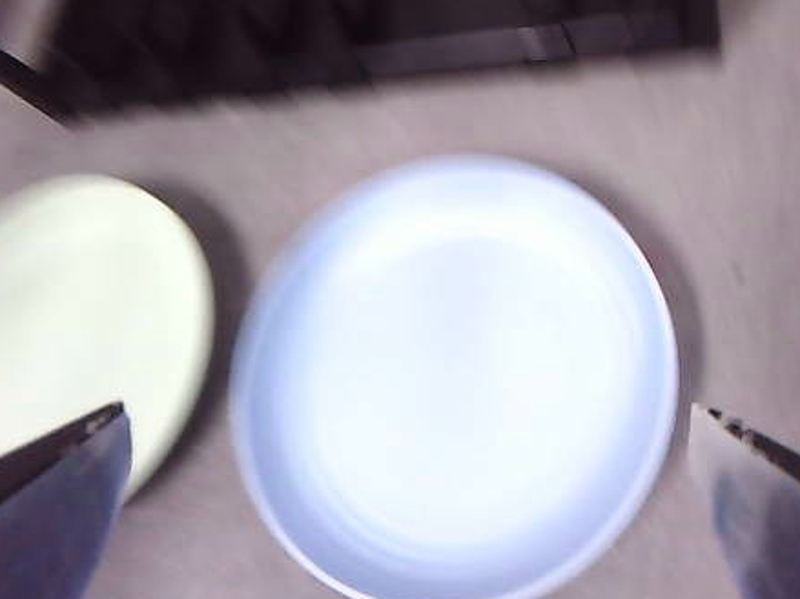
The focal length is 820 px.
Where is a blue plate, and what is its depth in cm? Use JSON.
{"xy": [452, 381], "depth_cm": 37.9}
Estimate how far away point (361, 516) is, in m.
0.373
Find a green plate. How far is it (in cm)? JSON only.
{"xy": [51, 315], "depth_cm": 47.6}
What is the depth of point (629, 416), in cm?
34.6
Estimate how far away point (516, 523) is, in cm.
34.8
